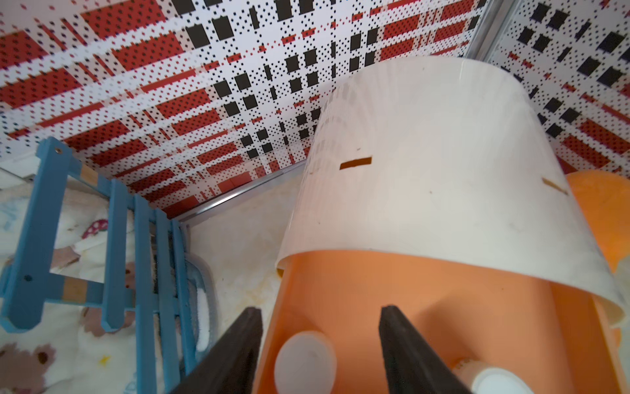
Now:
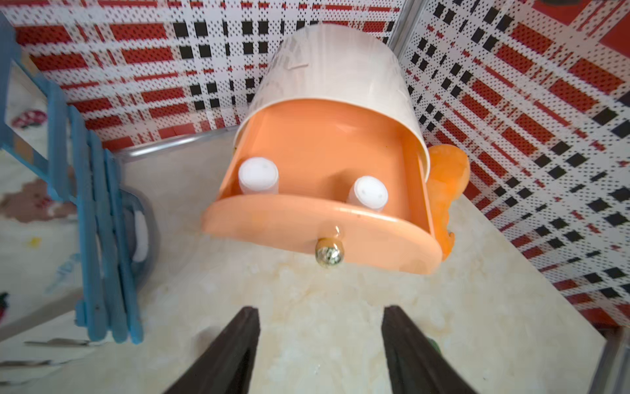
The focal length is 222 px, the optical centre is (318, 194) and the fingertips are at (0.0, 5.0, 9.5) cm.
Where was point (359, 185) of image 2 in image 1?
[480, 389]
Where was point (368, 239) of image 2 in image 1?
out of view
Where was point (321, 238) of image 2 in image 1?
out of view
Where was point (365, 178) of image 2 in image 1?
[487, 375]
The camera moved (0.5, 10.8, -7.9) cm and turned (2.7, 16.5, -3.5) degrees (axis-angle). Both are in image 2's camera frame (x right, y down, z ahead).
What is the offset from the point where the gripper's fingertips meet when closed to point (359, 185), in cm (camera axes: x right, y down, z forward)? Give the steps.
In image 1: (480, 389)
Lens distortion: small
Without the rotation = (480, 389) rotated by (-2.7, -16.5, 3.5) degrees = (391, 386)
Shift in y = 386 - 185 = 201 px
Pixels from centre = 386 - 194 = 192 px
Depth = (focal length × move down - pixels from centre × move ahead) / shift = (222 × 10.8 - 192 × (-7.9)) / 201 = (2397.6 - (-1516.8)) / 201 = 3914.4 / 201 = 19.5 cm
Right of the camera = (x - centre x) × depth / focal length = (359 - 318) × 19.5 / 222 = 3.6 cm
Down from the camera = (y - centre y) × depth / focal length = (185 - 194) × 19.5 / 222 = -0.8 cm
Offset = (right, down, depth) - fingertips = (3.6, -0.8, 19.5) - (0.0, 5.0, 9.5) = (3.6, -5.8, 10.0) cm
Would the fingertips close on that exact spot? no
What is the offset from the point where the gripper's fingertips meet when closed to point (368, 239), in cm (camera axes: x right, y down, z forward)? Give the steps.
In image 1: out of view, so can't triangulate
Depth by eye ≈ 16.1 cm
Right of the camera ≈ 3.7 cm
Down from the camera ≈ 3.1 cm
Offset = (right, down, depth) - fingertips = (3.7, 3.1, 16.1) - (0.0, 5.0, 9.5) = (3.7, -1.9, 6.6) cm
Would the fingertips close on that exact spot? no
